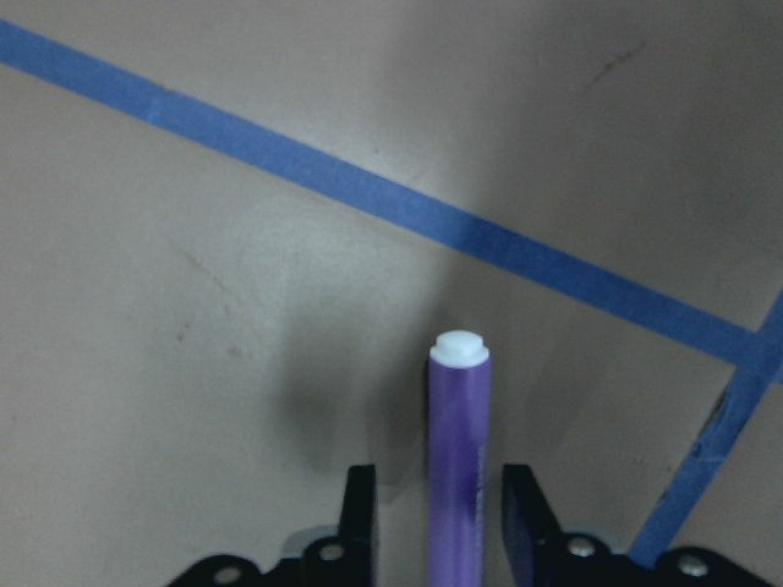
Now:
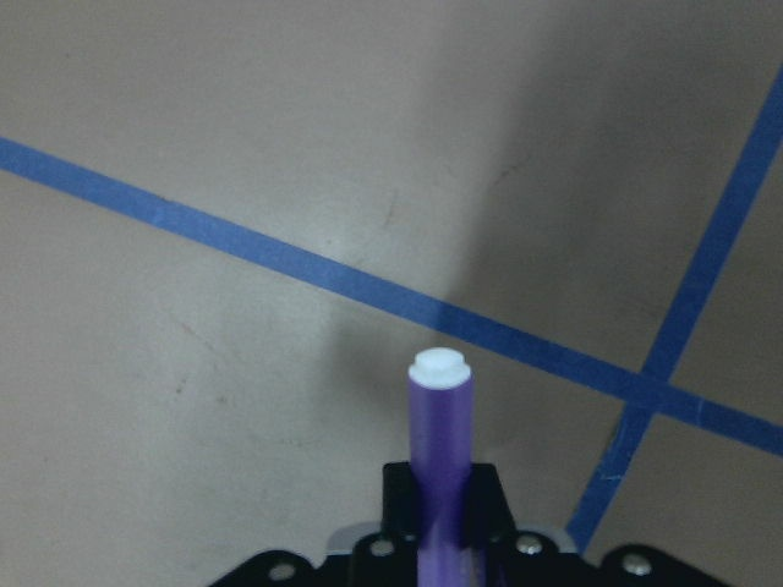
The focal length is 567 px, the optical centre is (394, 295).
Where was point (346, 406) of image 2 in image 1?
[389, 363]
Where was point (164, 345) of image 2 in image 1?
[161, 280]
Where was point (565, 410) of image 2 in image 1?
[662, 375]
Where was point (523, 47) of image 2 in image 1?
out of view
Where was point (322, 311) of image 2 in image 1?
[364, 242]
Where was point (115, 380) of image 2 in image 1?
[99, 323]
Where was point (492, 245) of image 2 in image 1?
[587, 161]
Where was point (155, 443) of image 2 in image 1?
[150, 401]
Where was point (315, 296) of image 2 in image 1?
[355, 222]
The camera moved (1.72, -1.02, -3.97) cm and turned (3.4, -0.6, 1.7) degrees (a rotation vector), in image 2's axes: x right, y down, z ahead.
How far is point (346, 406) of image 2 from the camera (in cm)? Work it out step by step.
Same point in image 1: (389, 363)
Lens distortion: small
Without the rotation = (389, 363) rotated by (-3.4, 0.6, -1.7) degrees = (397, 397)
Shift in x = 397 - 346 = 51 px
Pixels from centre = 397 - 394 = 3 px
Depth = (focal length · move right - pixels from centre · move ahead) / shift = (567 · 1.72 - 3 · (-3.97)) / 51 = (975.24 - (-11.91)) / 51 = 987.15 / 51 = 19.4 cm
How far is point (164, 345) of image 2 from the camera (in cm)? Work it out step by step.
Same point in image 1: (161, 280)
Lens distortion: small
Without the rotation = (161, 280) rotated by (-3.4, 0.6, -1.7) degrees = (168, 320)
Shift in y = 320 - 345 = -25 px
Pixels from centre = 320 - 295 = 25 px
Depth = (focal length · move down - pixels from centre · move ahead) / shift = (567 · (-1.02) - 25 · (-3.97)) / (-25) = (-578.34 - (-99.25)) / (-25) = -479.09 / (-25) = 19.2 cm
